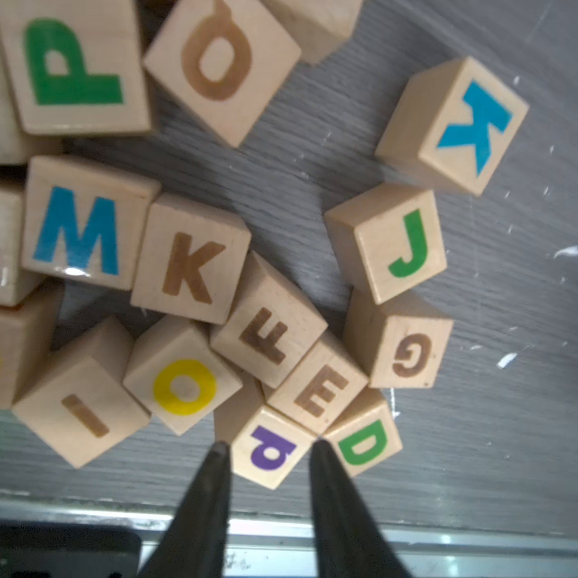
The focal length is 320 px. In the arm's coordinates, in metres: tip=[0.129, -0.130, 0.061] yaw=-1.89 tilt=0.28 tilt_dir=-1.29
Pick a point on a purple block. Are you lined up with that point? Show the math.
Purple block: at (269, 458)
Going straight down, the gripper lands at: (247, 411)
Gap right in the picture ≈ 0.009 m
Gap up in the picture ≈ -0.020 m
Picture right, in the arm's axes = (cos(yaw), sin(yaw)) = (cos(-1.89), sin(-1.89)) = (-0.314, -0.949)
Picture up, in the arm's axes = (-sin(yaw), cos(yaw)) = (0.949, -0.314)
Move = gap right · picture right + gap up · picture up = 0.009 · (-0.314, -0.949) + (-0.020) · (0.949, -0.314) = (-0.022, -0.002) m
Goal = tip + move = (0.129, -0.130) + (-0.022, -0.002) = (0.107, -0.132) m
Length of the move = √((-0.022)² + (-0.002)²) = 0.022 m
Lined up (within 0.02 m)? 0.022 ≥ 0.02, so no
